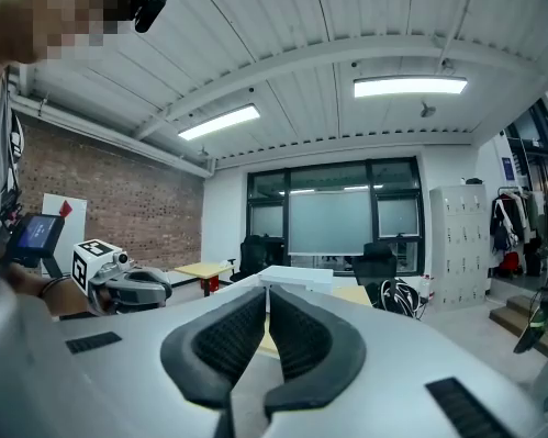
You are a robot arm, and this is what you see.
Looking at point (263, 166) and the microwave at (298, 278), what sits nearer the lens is the microwave at (298, 278).
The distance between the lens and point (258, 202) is 3.73 m.
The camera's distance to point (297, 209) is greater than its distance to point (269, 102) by 1.58 m.
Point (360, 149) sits 2.65 m from the camera.
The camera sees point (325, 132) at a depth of 2.57 m.
